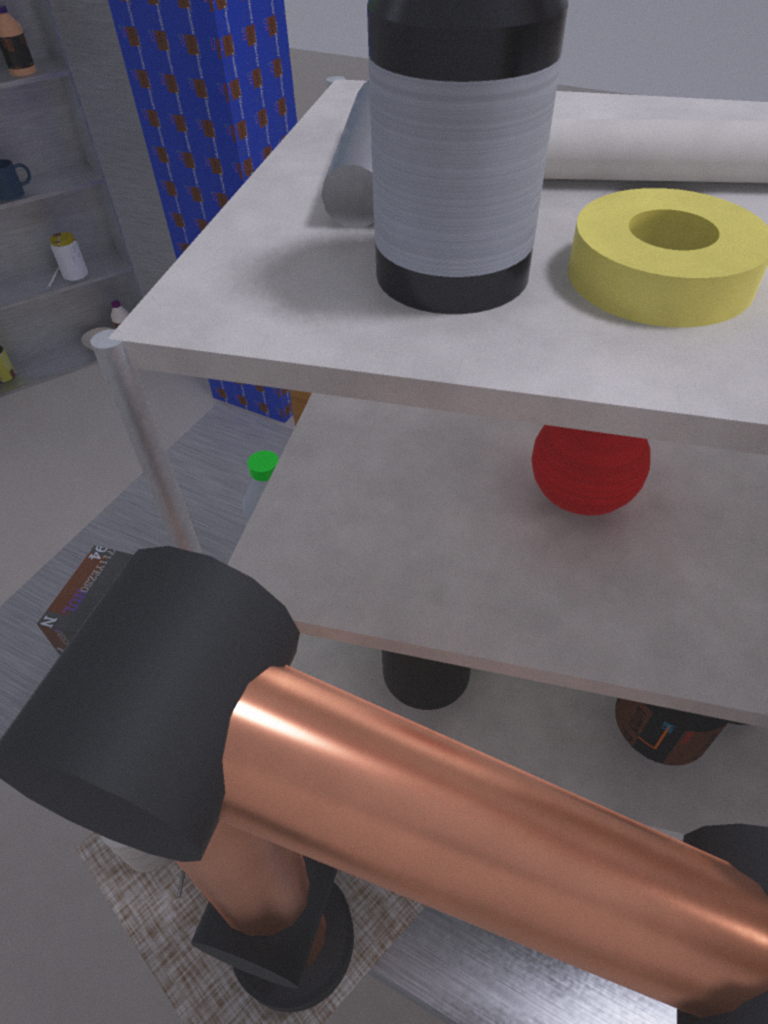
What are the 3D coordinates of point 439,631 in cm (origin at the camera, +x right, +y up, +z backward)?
(2.9, -6.2, -35.6)

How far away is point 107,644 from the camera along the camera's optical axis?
0.712ft

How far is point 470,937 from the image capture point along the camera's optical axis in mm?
565

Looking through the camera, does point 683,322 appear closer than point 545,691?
Yes

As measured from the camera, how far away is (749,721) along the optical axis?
1.080 feet

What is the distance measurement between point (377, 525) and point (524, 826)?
0.203 meters

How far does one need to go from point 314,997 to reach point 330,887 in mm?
123

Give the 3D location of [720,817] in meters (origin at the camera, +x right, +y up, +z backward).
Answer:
(0.221, -0.201, -0.451)

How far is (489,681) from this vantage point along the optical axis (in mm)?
520

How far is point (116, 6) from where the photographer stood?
1473mm

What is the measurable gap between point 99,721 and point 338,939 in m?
0.434

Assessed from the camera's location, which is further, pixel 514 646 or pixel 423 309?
pixel 514 646

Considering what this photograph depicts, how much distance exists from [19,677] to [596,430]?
71.7cm

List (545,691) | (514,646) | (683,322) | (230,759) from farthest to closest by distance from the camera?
(545,691), (514,646), (683,322), (230,759)

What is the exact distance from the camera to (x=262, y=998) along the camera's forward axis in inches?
20.14

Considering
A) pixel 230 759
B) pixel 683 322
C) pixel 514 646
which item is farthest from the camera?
pixel 514 646

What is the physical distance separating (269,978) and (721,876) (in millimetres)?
319

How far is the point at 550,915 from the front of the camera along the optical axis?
0.234m

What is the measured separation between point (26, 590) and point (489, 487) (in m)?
0.632

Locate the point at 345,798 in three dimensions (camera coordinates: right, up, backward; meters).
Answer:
(-0.013, -0.094, -0.224)

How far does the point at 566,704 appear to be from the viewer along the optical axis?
0.506 metres

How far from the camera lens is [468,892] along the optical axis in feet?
0.759
